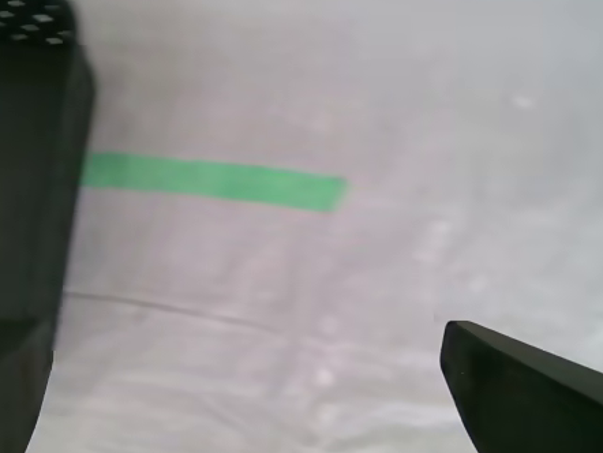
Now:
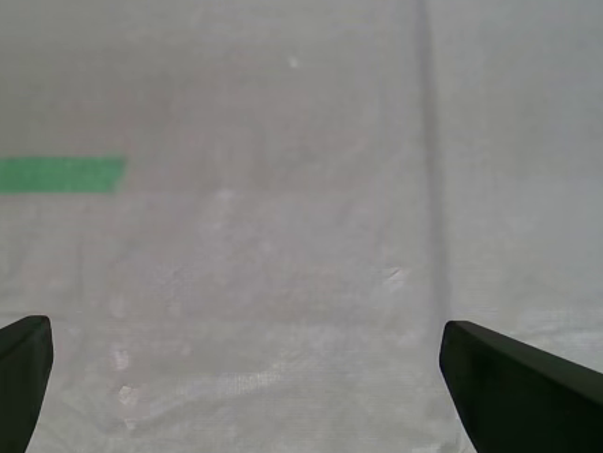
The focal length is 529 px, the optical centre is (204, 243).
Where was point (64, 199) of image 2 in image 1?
[282, 212]
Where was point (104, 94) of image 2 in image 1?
[329, 114]
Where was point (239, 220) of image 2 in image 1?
[451, 254]
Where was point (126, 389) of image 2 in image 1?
[326, 405]
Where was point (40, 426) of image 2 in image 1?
[239, 430]
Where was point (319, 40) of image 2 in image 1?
[547, 85]
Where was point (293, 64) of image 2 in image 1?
[519, 107]
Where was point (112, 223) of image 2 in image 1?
[327, 241]
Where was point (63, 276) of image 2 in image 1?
[274, 287]
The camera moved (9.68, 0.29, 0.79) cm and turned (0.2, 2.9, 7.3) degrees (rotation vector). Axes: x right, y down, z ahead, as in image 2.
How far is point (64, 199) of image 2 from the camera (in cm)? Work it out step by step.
Same point in image 1: (282, 212)
Lens distortion: small
Without the rotation = (282, 212) rotated by (-0.2, -2.9, -7.3) degrees = (250, 206)
Shift in x = 250 - 64 = 186 px
Pixels from centre = 250 - 204 = 46 px
Depth = (focal length * move right - pixels from centre * move ahead) / shift = (529 * 9.68 - 46 * 0.79) / 186 = (5120.72 - 36.34) / 186 = 5084.38 / 186 = 27.3 cm
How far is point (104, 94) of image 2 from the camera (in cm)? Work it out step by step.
Same point in image 1: (329, 114)
Lens distortion: small
Without the rotation = (329, 114) rotated by (-0.2, -2.9, -7.3) degrees = (284, 104)
Shift in x = 284 - 104 = 180 px
Pixels from centre = 284 - 204 = 80 px
Depth = (focal length * move right - pixels from centre * move ahead) / shift = (529 * 9.68 - 80 * 0.79) / 180 = (5120.72 - 63.2) / 180 = 5057.52 / 180 = 28.1 cm
